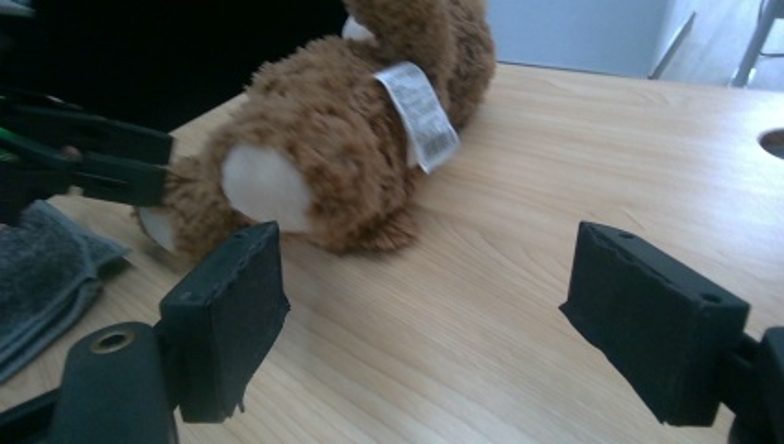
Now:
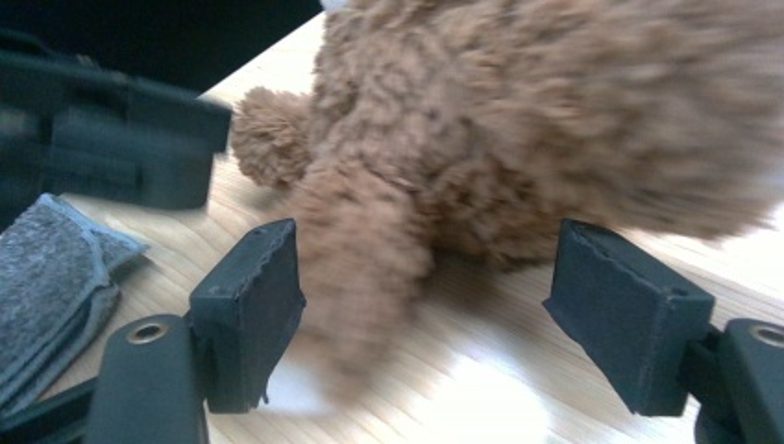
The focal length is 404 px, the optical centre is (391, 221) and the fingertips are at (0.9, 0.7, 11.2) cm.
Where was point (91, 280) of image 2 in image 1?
[81, 273]
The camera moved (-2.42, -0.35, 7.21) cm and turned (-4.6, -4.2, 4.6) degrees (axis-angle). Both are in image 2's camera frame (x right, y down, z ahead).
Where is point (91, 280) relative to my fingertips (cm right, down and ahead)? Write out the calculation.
In image 1: (81, 273)
Lens distortion: small
Corrected for the turn = (81, 273) rotated by (4.6, 4.2, -4.6) degrees = (132, 261)
Disparity in x = 132 − 91 = 41 px
Pixels from centre = 132 − 391 = -259 px
Depth = (focal length × move right − pixels from centre × move ahead) / disparity = (404 × (-2.42) − (-259) × 7.21) / 41 = (-977.68 − (-1867.39)) / 41 = 889.71 / 41 = 21.7 cm
Right of the camera ≈ -16.3 cm
Down from the camera ≈ 3.2 cm
Offset = (right, down, depth) − fingertips = (-16.3, 3.2, 21.7) − (0.9, 0.7, 11.2) = (-17.2, 2.5, 10.5) cm
Between the fingers? no
